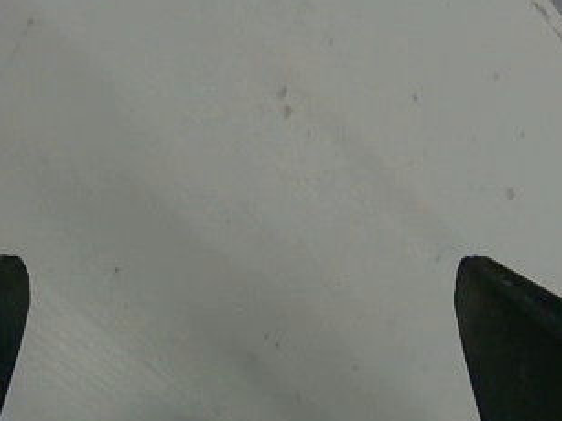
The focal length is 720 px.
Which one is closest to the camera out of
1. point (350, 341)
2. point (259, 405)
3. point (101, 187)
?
point (101, 187)

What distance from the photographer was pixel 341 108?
42.4 centimetres

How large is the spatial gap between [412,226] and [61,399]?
0.754 feet

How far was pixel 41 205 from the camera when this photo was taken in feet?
1.066

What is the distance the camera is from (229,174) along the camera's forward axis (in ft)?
1.241

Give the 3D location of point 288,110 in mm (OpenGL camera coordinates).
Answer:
(4, 57, -404)

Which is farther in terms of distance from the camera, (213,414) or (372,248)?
(372,248)

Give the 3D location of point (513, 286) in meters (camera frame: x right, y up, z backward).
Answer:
(0.040, -0.013, -0.122)

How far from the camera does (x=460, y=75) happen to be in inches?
18.96

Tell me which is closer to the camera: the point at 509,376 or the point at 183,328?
the point at 509,376

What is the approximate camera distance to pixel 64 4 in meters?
0.345

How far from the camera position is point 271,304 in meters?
0.382

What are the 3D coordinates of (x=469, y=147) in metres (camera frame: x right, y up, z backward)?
(0.126, 0.042, -0.476)

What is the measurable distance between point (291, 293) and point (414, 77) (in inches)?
6.64

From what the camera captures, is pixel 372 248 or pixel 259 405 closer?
pixel 259 405

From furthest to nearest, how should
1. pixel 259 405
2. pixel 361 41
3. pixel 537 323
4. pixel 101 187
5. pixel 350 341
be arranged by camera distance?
pixel 361 41
pixel 350 341
pixel 259 405
pixel 101 187
pixel 537 323

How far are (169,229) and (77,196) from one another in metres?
0.048

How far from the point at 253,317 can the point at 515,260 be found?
20.6cm

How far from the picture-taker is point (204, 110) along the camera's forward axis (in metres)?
0.375

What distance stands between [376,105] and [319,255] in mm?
104

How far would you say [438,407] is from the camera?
443mm

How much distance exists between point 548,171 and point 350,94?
0.587ft

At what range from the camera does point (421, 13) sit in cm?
47.1
